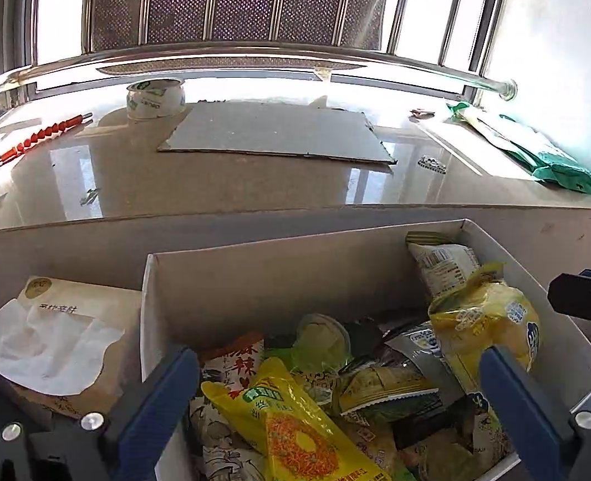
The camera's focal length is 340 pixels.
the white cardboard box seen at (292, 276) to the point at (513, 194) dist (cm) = 31.8
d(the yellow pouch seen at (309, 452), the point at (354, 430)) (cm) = 5.0
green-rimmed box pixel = Not in the image.
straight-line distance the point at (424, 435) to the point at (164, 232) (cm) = 26.6
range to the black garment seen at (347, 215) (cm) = Not in the image.
